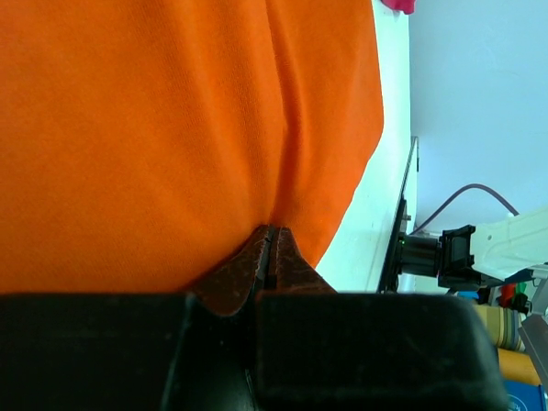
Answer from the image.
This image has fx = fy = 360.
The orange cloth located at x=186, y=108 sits 0.067m from the gripper's fingertips.
